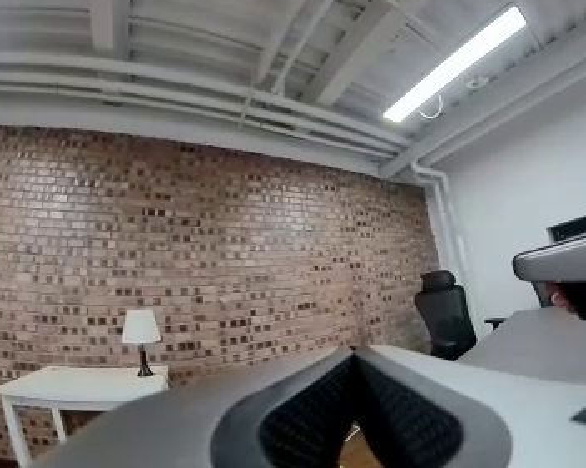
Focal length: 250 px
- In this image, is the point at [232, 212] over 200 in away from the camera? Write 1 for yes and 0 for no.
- 0
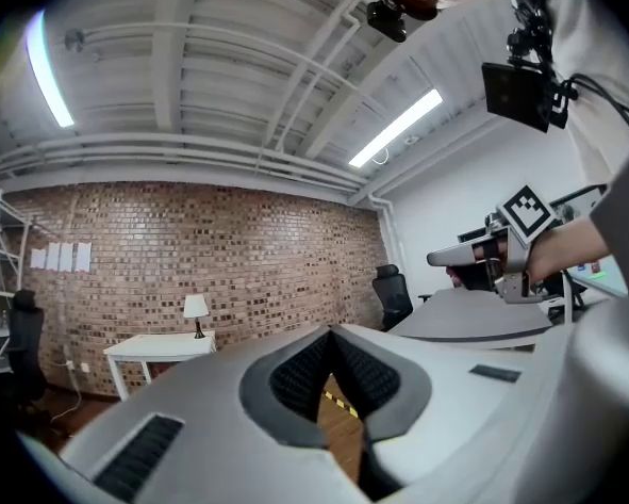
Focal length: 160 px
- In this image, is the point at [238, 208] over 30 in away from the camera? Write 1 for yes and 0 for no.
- 1
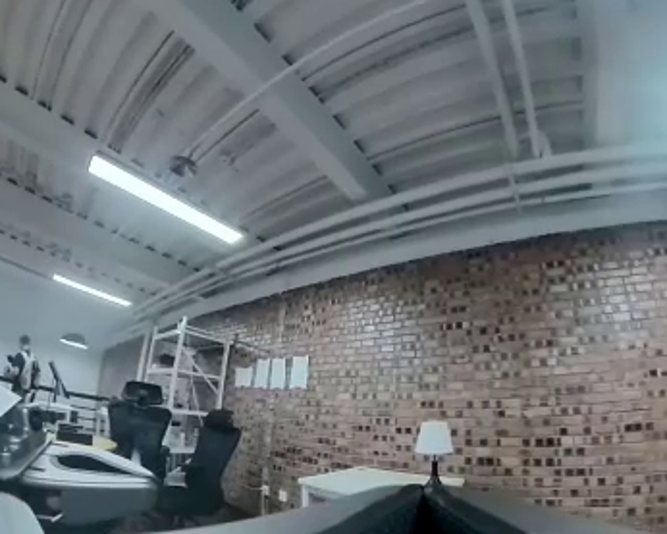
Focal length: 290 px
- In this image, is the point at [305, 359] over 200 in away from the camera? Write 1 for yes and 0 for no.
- 0
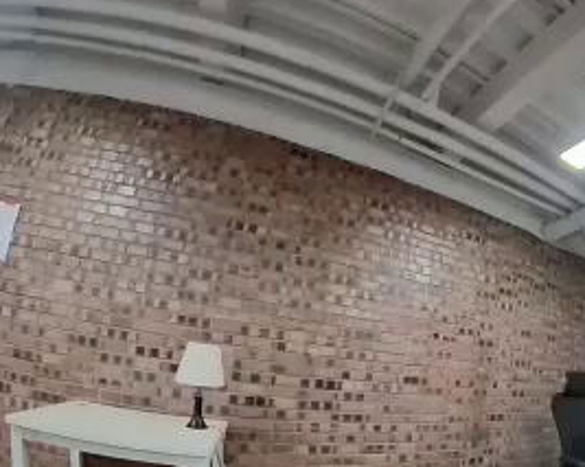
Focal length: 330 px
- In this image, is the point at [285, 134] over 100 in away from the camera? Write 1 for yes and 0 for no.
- 0
